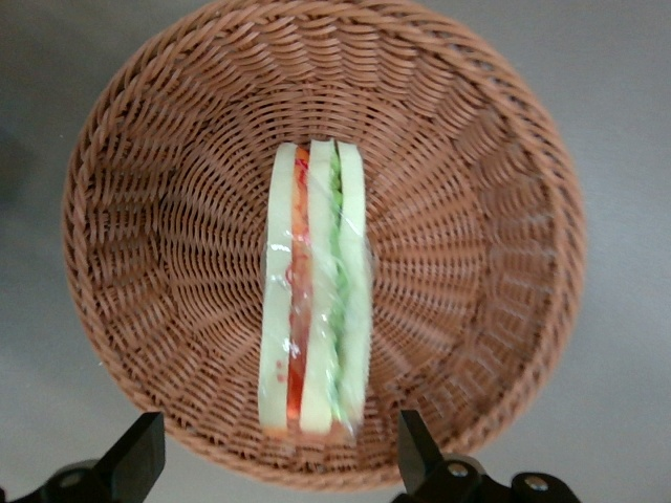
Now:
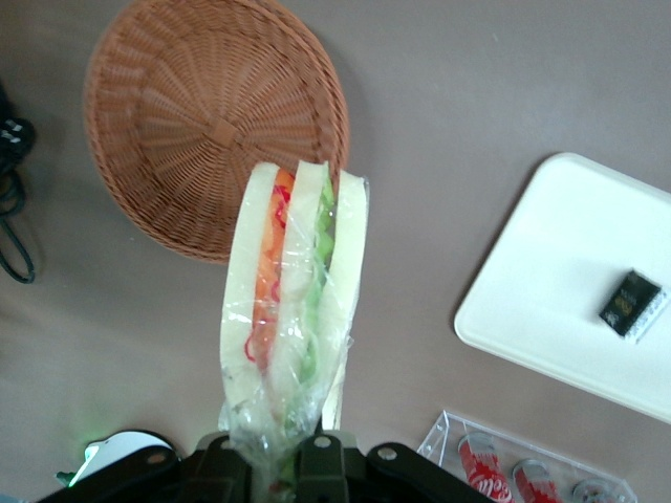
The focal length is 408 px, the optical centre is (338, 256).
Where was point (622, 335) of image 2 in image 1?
out of view
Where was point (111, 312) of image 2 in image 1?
[26, 460]
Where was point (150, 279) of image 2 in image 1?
[110, 429]
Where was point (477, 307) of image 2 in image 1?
out of view
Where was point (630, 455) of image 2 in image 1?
out of view
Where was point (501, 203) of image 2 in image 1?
out of view
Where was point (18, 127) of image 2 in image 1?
out of view
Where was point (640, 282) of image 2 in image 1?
out of view
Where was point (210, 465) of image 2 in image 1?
on the gripper
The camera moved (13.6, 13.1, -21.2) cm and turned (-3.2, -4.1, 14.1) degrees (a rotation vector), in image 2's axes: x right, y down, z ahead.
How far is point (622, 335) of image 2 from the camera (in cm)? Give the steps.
Same point in image 1: out of view, so can't triangulate
Estimated depth ~ 48.3 cm
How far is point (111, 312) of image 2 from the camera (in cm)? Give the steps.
Same point in image 1: (26, 460)
Lens distortion: small
Without the rotation = (26, 460) rotated by (3.2, 4.1, -14.1) degrees = (129, 485)
Parallax in y = 485 - 312 = 173 px
Pixels from centre = 485 - 256 = 229 px
Depth = (focal length * move down - pixels from centre * move ahead) / parallax = (408 * 13.1 - 229 * (-21.2)) / 173 = (5344.8 - (-4854.8)) / 173 = 10199.6 / 173 = 59.0 cm
